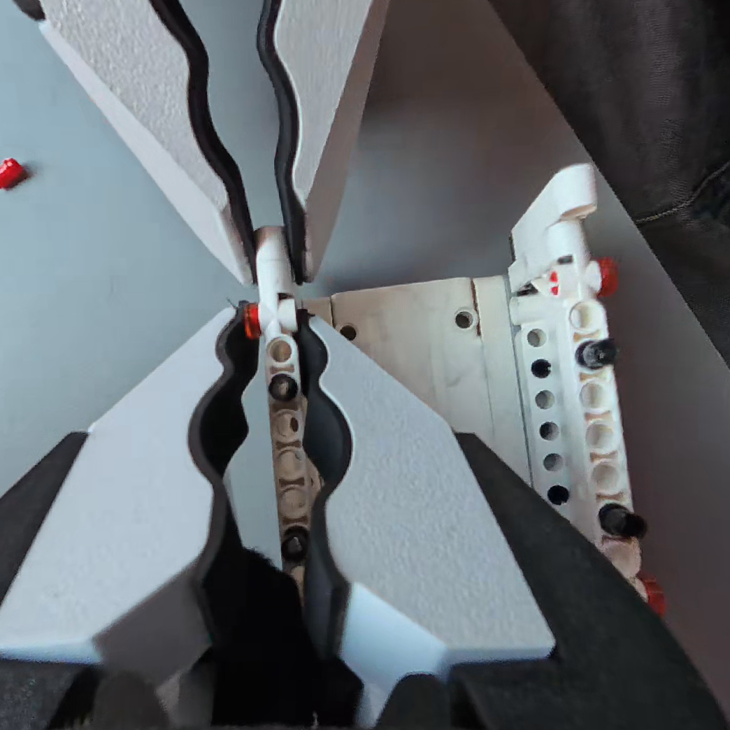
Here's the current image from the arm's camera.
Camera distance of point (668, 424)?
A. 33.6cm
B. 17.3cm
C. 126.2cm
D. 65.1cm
B
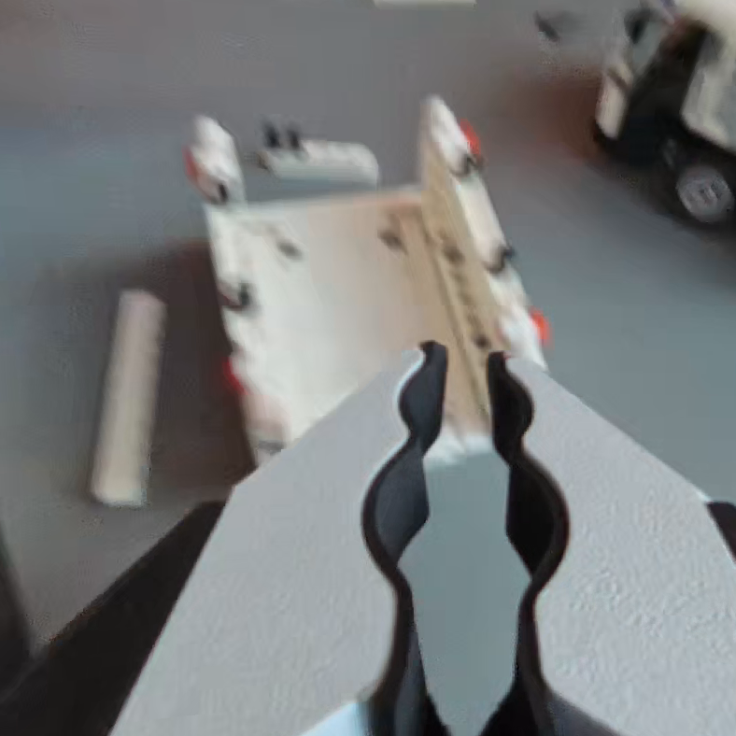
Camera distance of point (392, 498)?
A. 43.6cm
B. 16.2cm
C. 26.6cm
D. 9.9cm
D
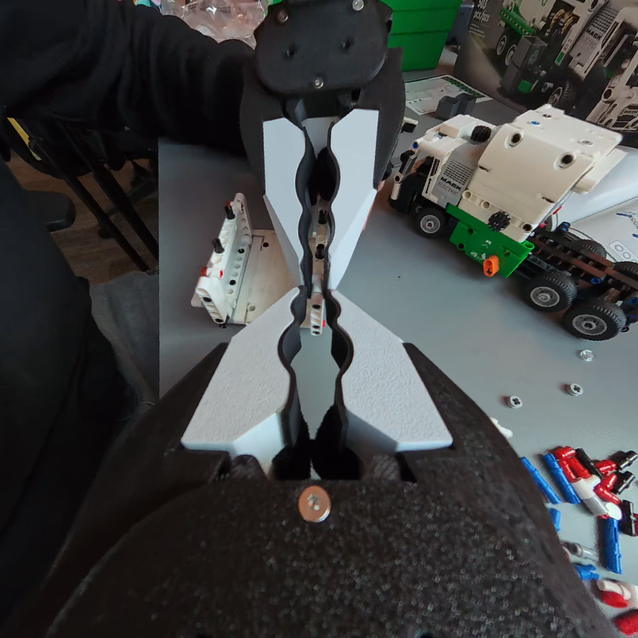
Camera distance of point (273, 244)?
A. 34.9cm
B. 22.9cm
B
